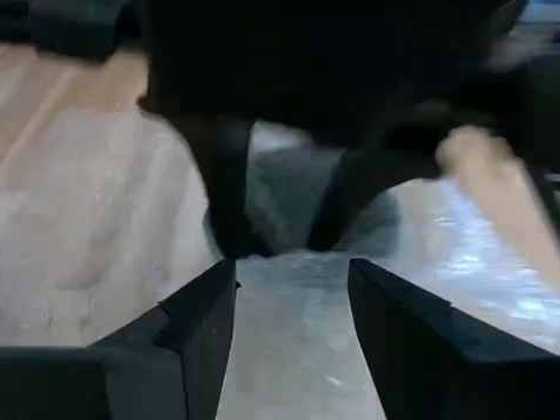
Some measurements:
the point at (462, 156) distance from viewpoint: 13.4 in.
farther from lens, the point at (28, 210) or the point at (469, 104): The point at (28, 210).
the point at (110, 42) vs the point at (55, 191) farther: The point at (55, 191).
depth margin the point at (203, 169) over the point at (546, 137): 1.9 in.
distance the point at (110, 42) to the point at (546, 137): 5.1 in.
